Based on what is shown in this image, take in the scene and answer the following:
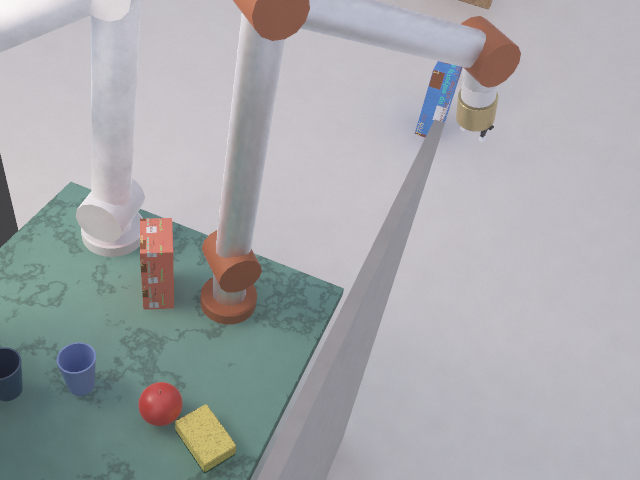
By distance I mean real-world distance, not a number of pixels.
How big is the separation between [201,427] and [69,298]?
0.43 meters

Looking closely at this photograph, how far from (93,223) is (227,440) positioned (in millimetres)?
570

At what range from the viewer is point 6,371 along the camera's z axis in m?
1.31

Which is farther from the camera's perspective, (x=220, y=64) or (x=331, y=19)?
(x=220, y=64)

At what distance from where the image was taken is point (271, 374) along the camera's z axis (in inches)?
55.74

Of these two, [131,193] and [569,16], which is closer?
[131,193]

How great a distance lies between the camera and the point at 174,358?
55.53 inches

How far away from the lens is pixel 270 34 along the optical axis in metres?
1.03

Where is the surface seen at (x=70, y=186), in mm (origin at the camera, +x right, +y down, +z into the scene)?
(-607, -130, 1711)

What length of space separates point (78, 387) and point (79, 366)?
0.05 m

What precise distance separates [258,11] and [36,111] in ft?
7.14

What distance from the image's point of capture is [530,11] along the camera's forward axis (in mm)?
4149

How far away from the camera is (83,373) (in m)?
1.26

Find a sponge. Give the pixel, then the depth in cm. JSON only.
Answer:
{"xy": [205, 438], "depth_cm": 126.1}

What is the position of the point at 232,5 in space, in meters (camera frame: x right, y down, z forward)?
(-0.461, -1.237, 3.708)

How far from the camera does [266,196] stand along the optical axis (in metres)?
2.71

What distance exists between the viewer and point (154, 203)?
259.6 cm

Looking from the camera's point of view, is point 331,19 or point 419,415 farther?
point 419,415
